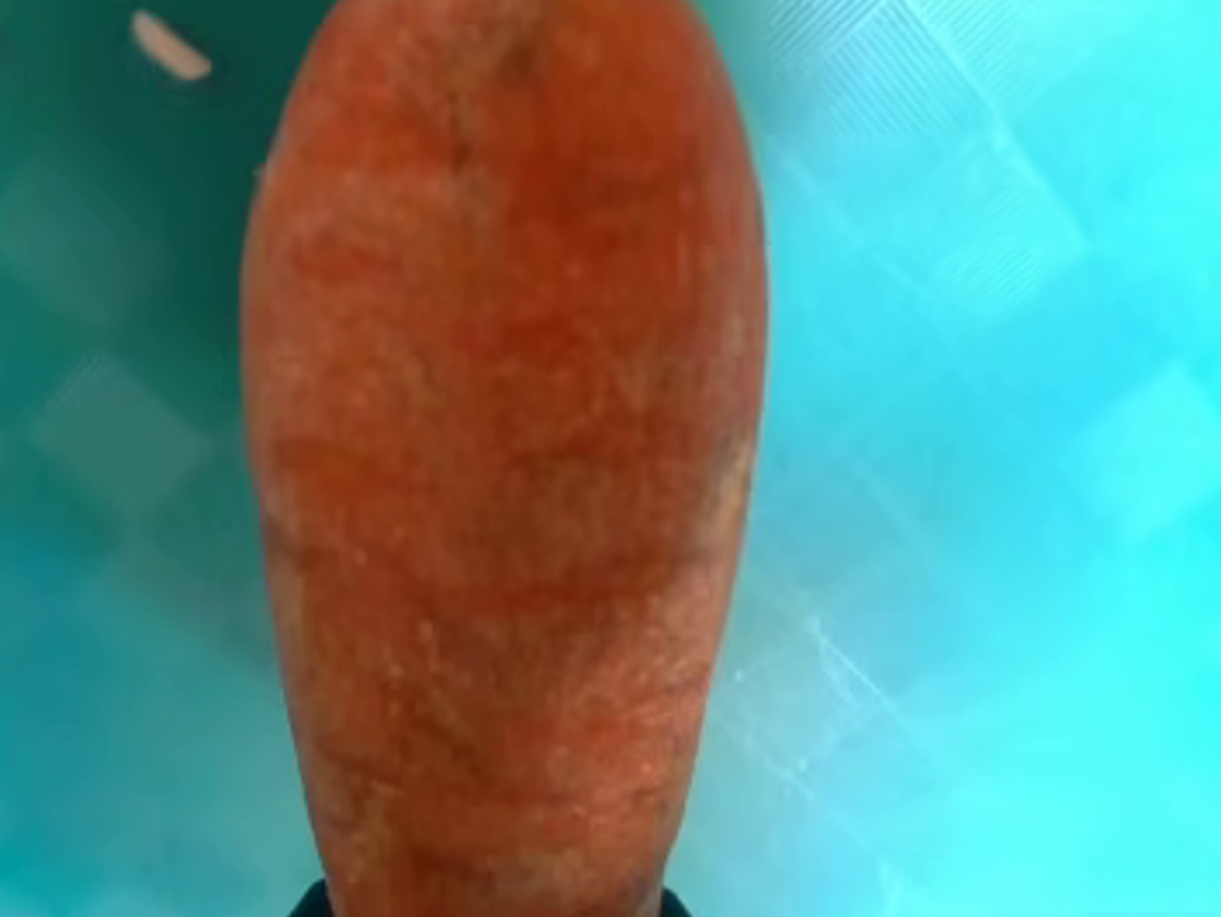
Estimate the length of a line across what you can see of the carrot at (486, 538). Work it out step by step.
Actual span ≈ 2.9 cm
Endpoints: (268, 538), (738, 538)
Apparent span = 738 - 268 = 470 px
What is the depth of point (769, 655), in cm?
10.5
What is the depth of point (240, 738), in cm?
11.4
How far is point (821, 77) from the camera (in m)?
0.081
